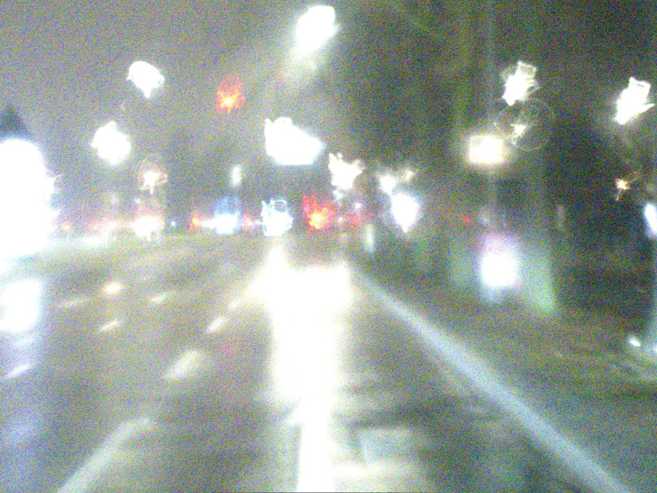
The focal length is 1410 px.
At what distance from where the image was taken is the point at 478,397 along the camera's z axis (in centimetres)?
1284

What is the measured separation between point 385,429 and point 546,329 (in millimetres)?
7404

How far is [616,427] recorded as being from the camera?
961cm

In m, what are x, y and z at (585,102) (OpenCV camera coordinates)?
(7.49, -4.18, 41.02)

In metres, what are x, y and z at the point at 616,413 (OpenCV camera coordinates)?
(2.11, 1.21, 10.30)

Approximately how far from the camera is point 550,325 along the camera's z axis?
18455 mm

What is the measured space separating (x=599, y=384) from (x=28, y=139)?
3717 centimetres

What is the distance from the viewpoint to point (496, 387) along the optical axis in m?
13.0

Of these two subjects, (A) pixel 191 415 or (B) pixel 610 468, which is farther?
(A) pixel 191 415

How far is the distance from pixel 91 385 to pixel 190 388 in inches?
39.9

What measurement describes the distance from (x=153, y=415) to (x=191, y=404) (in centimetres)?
84

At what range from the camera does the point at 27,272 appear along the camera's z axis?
38523 mm

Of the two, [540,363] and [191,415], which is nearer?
[191,415]

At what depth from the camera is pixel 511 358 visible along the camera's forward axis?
14325 mm

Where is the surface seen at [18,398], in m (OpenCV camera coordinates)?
(-2.77, 1.35, 12.55)

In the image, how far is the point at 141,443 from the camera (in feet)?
32.6

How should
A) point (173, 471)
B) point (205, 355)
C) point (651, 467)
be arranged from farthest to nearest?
point (205, 355) > point (173, 471) > point (651, 467)

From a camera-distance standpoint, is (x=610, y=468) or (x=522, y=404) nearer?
(x=610, y=468)

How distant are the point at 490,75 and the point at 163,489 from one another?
2106cm

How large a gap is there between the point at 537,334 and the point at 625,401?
234 inches

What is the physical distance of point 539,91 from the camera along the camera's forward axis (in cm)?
1892

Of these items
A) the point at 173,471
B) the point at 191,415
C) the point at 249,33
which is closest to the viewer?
the point at 173,471

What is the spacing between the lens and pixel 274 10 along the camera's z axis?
36153mm
